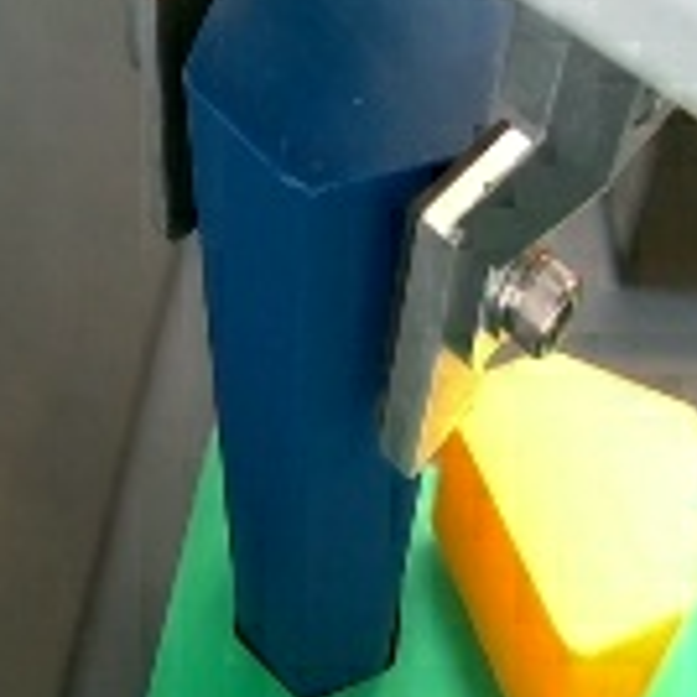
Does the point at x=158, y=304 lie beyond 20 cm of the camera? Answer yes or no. Yes
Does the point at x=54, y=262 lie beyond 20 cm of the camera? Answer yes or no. Yes
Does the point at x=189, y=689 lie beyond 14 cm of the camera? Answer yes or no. Yes
